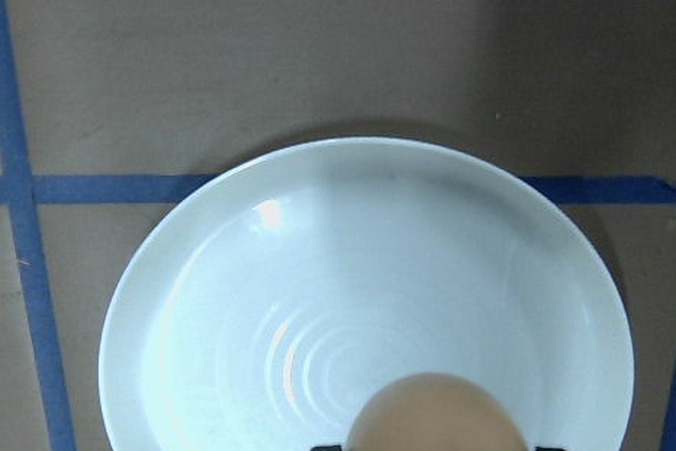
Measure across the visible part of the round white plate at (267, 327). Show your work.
Actual span: about 17.6 cm
Edges: (100, 384), (613, 286)
Span in the image = sqrt((613 - 100)^2 + (384 - 286)^2) = 522 px
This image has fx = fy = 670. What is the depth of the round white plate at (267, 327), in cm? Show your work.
Depth = focal length * actual span / span in the image = 670 * 17.6 / 522 = 22.6 cm
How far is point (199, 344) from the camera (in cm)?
23.9
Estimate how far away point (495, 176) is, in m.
0.209
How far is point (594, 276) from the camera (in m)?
0.220
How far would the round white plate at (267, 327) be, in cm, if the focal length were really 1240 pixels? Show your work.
Depth = focal length * actual span / span in the image = 1240 * 17.6 / 522 = 41.8 cm
